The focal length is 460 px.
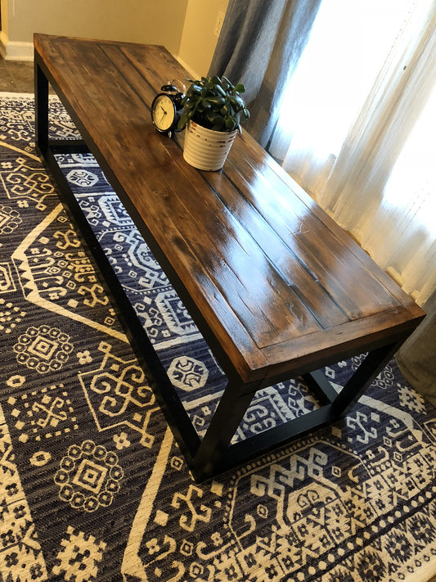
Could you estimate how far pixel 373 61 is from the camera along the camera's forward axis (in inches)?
77.4

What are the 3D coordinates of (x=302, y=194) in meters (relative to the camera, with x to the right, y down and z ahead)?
(0.27, -0.31, 1.47)

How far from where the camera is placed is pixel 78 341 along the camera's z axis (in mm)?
1479

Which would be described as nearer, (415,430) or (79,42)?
(415,430)

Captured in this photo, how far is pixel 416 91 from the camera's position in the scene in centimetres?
178

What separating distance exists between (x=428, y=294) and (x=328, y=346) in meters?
1.01

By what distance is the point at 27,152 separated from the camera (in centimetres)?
217

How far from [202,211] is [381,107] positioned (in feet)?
3.70

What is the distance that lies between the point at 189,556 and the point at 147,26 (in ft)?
10.3

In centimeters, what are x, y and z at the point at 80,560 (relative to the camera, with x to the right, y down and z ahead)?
(-32, 62, 106)

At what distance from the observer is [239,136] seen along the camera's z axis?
5.56 feet

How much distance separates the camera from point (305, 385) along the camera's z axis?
158cm

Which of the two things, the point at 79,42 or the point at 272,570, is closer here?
the point at 272,570

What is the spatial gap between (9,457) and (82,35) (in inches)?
108

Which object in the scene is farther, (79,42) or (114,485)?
(79,42)

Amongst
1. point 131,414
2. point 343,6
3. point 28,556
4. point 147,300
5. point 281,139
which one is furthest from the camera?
point 281,139

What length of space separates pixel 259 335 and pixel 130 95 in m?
1.14

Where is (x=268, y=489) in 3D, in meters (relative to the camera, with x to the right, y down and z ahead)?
(0.14, 0.55, 1.28)

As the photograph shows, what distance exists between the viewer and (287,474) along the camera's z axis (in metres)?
1.33

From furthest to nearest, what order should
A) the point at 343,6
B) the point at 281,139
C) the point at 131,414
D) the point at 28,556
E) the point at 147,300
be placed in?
the point at 281,139
the point at 343,6
the point at 147,300
the point at 131,414
the point at 28,556

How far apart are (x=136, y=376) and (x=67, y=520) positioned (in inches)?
17.6

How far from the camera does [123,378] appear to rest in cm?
142

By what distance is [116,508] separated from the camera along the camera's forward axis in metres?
1.15
